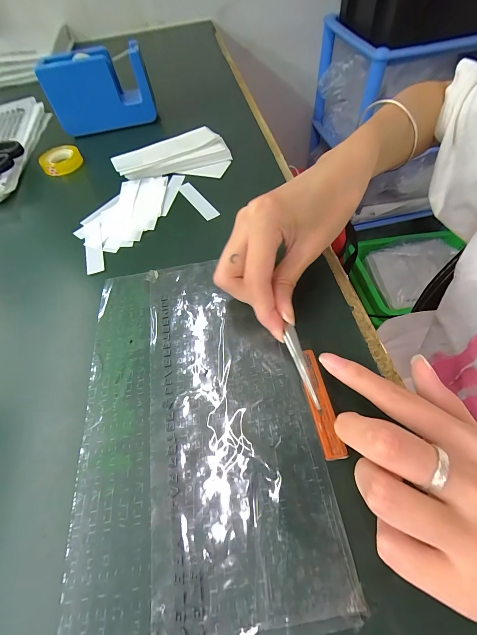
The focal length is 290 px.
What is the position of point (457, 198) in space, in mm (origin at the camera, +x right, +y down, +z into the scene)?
(198, -108, 261)

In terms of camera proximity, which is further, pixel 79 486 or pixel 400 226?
pixel 400 226

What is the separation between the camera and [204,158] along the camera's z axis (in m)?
0.335

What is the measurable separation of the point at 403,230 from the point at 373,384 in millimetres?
947

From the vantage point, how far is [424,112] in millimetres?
277

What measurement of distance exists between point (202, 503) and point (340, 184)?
209 millimetres

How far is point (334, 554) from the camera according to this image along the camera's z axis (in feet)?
0.464

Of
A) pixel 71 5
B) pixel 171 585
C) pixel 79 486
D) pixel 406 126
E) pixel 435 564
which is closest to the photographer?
pixel 435 564

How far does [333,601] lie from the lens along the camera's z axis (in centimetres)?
13.3

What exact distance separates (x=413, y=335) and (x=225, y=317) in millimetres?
299

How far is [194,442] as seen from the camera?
177 millimetres

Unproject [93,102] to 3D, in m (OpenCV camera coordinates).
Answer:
(-0.191, -0.285, 0.383)

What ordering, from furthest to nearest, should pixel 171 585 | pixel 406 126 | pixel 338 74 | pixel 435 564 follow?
pixel 338 74, pixel 406 126, pixel 171 585, pixel 435 564

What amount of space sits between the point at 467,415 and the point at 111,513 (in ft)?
0.651

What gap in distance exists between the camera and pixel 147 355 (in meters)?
0.213

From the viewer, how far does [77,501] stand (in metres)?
0.165

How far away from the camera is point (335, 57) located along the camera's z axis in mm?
698

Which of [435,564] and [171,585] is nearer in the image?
[435,564]

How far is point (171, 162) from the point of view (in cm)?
32.9

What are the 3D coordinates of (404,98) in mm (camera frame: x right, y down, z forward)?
(159, -209, 276)

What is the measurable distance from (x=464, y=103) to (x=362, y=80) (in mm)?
522

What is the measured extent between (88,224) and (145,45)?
2.398ft

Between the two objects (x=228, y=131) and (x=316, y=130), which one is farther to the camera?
(x=228, y=131)
